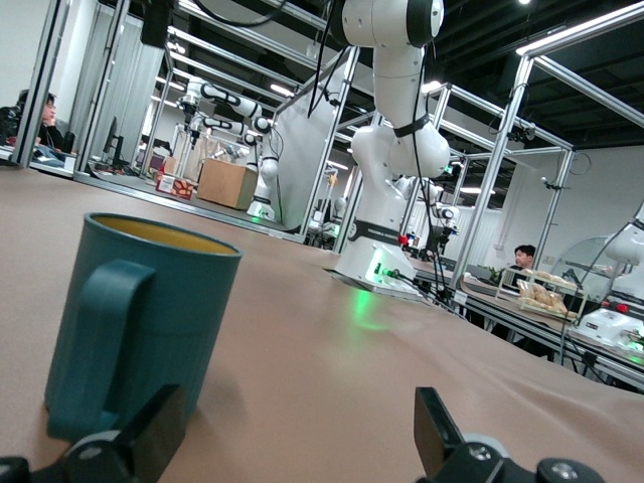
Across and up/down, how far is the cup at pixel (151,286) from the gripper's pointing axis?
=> left by 7.2 cm, up by 4.2 cm
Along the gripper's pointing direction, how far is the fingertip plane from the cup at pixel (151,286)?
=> 2.2 cm
